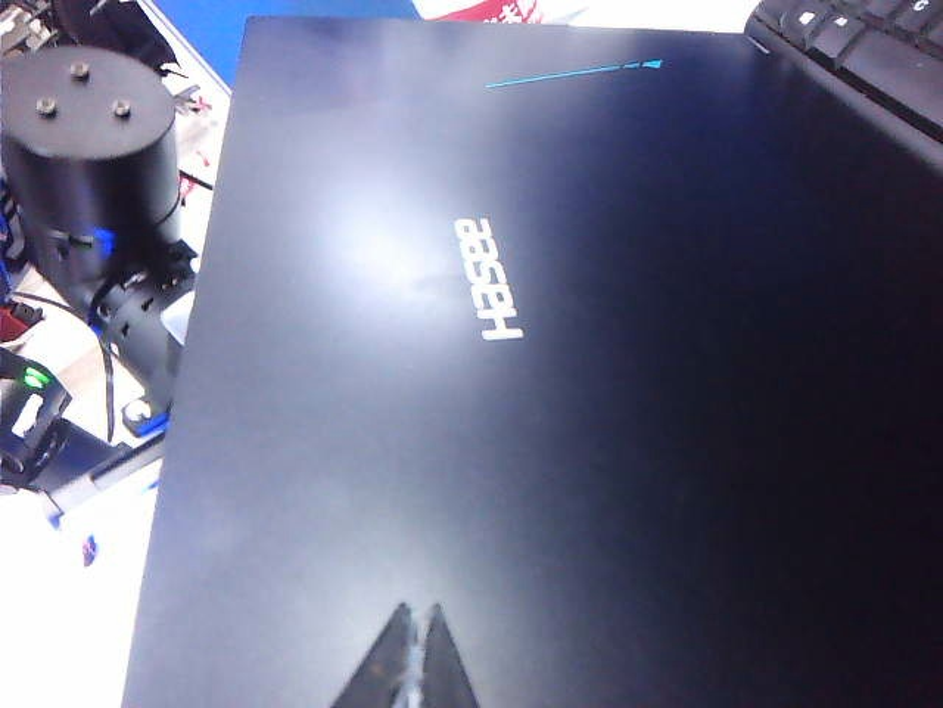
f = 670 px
approach-axis distance from the fingertips to the separate keyboard at column 871, row 44 - 253 millimetres
fingertip aim correction toward the separate keyboard at column 871, row 44 - 170 millimetres right, then 44 millimetres up
